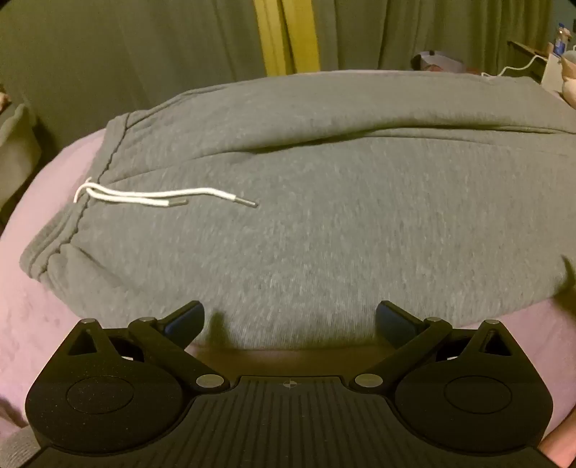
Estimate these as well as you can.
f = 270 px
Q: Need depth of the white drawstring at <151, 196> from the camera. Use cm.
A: That's 24.9 cm.
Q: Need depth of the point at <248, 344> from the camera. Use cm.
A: That's 16.1 cm.
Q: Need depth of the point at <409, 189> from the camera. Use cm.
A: That's 21.4 cm.
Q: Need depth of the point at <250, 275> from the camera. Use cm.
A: That's 18.9 cm.
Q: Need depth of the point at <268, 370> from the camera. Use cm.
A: That's 15.4 cm.
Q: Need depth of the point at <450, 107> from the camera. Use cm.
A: That's 24.1 cm.
